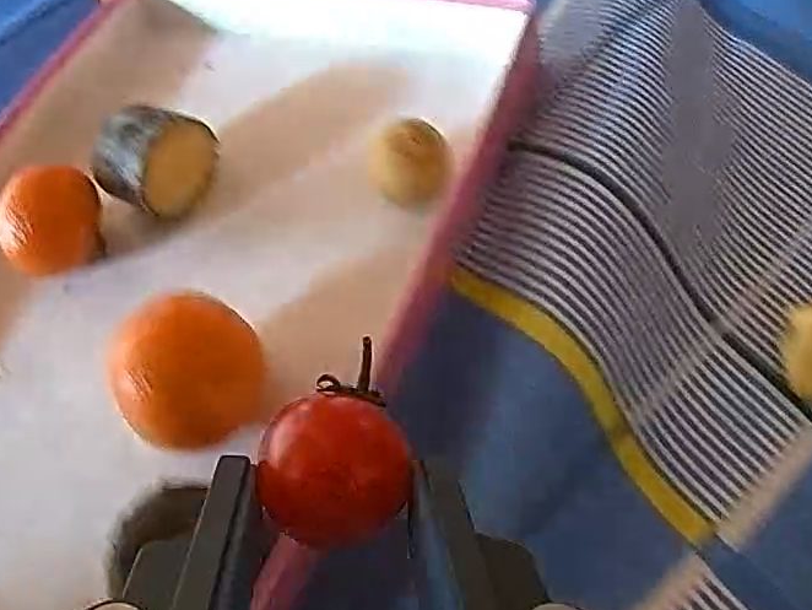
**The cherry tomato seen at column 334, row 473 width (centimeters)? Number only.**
2.5

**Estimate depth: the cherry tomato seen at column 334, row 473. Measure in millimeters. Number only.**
113

